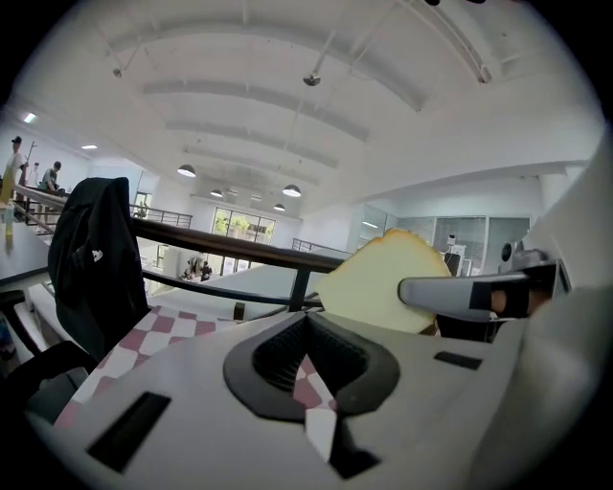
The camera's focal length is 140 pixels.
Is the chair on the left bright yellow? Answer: No, the chair on the left is black.
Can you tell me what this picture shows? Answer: A wide-angle view shows a gripper holding a pale slice of bread near a red-and-white checked cloth, in a bright white room with railings, hanging lamps and a few people in the background.
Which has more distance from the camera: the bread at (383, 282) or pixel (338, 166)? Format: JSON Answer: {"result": "pixel (338, 166)"}
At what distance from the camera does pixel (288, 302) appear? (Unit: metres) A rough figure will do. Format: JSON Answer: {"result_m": 0.6}
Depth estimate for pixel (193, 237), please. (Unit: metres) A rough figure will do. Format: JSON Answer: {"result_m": 0.5}
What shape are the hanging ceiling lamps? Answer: The hanging lamps are dome-shaped.
